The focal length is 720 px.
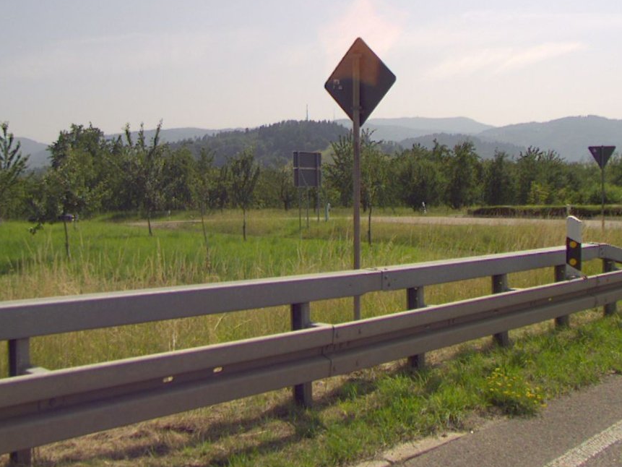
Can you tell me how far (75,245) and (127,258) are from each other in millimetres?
5725

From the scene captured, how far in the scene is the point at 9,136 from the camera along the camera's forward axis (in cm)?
3964

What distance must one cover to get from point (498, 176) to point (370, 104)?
64.1 meters

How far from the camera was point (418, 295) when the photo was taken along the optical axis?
918cm

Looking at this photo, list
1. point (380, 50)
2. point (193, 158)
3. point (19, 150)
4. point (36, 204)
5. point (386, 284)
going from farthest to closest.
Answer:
point (193, 158) → point (19, 150) → point (36, 204) → point (386, 284) → point (380, 50)

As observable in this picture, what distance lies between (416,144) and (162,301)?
206 ft

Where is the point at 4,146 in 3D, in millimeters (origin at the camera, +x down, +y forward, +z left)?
(-4893, 40030, 18007)

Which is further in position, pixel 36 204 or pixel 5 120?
pixel 5 120

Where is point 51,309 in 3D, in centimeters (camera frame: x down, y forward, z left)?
(154, 1466, 547)

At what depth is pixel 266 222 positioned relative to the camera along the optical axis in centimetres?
3841

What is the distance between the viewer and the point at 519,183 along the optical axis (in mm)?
67584

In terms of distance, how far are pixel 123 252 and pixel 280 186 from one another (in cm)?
5132

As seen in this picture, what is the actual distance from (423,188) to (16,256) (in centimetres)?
3865

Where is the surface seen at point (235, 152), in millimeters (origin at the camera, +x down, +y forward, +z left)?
(-3124, 28521, 3070)

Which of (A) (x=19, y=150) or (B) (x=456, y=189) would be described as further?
(B) (x=456, y=189)

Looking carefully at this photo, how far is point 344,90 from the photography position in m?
6.91

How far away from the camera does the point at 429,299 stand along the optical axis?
31.1 feet

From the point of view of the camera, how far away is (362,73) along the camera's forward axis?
22.2 ft

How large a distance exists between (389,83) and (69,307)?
1016 cm

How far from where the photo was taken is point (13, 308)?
14.9 metres

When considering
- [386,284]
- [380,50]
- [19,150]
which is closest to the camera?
[380,50]

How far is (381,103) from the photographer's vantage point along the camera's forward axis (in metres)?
6.58

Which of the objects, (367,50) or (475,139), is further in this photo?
(475,139)
